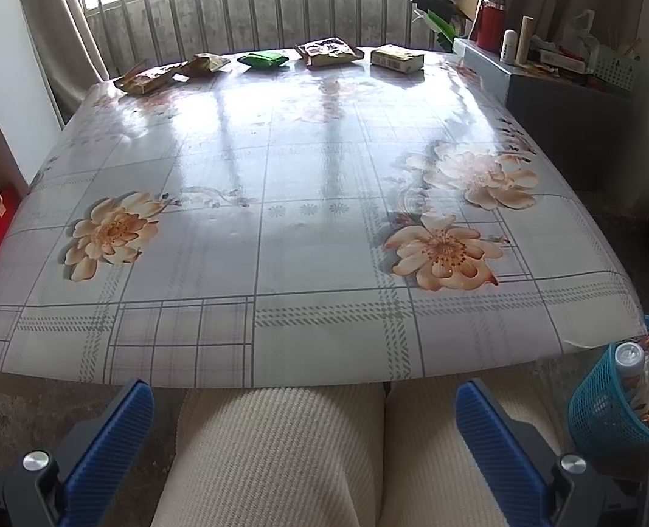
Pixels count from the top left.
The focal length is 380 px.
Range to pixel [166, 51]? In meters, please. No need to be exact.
I'd say 1.78 m.

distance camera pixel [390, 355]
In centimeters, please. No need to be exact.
Somewhere near 21 cm.

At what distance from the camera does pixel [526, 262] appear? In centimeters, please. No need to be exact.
Looks like 25 cm.

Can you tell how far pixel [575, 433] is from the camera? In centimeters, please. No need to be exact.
It's roughly 55 cm from the lens.

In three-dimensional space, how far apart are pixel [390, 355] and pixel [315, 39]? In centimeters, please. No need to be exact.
About 211 cm, straight-line.

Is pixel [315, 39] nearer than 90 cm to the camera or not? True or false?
false

